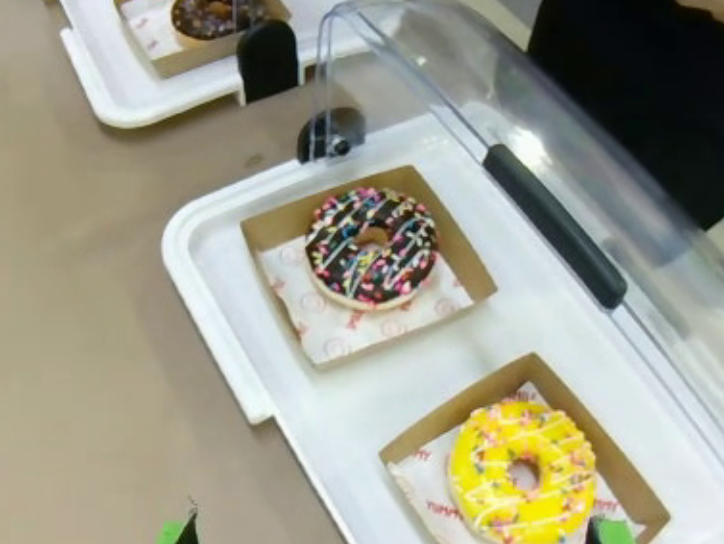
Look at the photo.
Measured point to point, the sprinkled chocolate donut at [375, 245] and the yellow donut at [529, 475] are 18.7 centimetres apart.
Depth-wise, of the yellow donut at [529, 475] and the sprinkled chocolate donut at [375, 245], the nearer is the yellow donut.
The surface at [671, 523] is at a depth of 41.2 centimetres.
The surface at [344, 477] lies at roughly 41.9 centimetres from the camera.
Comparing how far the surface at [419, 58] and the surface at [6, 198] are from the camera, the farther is the surface at [6, 198].
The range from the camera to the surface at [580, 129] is 35.8 centimetres.
